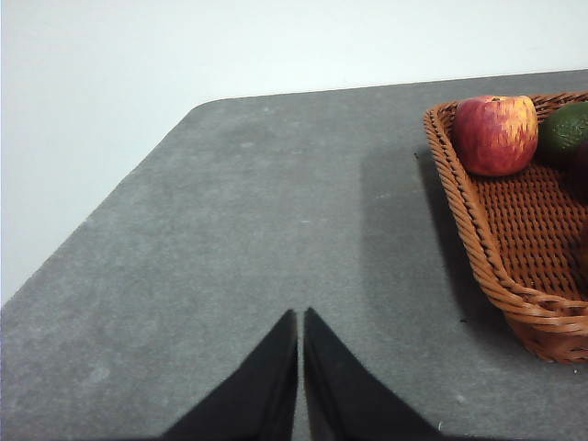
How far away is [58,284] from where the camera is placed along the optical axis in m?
0.339

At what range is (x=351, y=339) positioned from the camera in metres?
0.260

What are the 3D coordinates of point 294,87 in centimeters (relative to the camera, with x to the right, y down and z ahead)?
(-1.1, -22.4, 70.2)

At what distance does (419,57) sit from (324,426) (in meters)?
0.674

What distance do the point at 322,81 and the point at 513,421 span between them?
23.28 inches

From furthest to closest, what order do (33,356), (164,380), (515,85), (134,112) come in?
(134,112) > (515,85) > (33,356) > (164,380)

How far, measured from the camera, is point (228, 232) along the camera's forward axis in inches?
14.71

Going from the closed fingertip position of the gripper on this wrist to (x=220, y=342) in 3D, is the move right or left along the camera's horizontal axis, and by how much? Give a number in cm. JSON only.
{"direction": "left", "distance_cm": 5.3}

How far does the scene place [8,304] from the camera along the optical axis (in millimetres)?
325

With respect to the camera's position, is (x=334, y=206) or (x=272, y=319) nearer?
(x=272, y=319)

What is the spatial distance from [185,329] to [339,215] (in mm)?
168

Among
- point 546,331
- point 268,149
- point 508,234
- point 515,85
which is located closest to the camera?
point 546,331

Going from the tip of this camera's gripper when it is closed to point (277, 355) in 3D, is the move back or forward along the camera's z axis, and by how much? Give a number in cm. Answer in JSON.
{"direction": "back", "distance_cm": 2.9}

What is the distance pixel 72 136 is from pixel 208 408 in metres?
0.857

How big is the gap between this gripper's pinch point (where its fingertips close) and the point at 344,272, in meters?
0.192

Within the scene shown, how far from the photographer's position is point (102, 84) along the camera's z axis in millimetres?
745

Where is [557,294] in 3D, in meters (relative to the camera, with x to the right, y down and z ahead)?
(0.158, 0.045, 0.258)

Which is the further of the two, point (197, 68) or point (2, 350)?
point (197, 68)

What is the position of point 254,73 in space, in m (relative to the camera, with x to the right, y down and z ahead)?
(-0.077, -0.246, 0.698)

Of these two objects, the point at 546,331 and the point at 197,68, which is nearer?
the point at 546,331

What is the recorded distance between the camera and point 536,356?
0.774 ft

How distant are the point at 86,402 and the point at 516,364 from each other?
0.245 meters

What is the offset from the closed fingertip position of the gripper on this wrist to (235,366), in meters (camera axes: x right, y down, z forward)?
(-0.040, 0.058, 0.129)

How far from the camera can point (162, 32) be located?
2.265 ft

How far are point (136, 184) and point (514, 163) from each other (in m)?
0.390

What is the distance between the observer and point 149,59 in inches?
28.09

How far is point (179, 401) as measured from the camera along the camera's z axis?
0.776ft
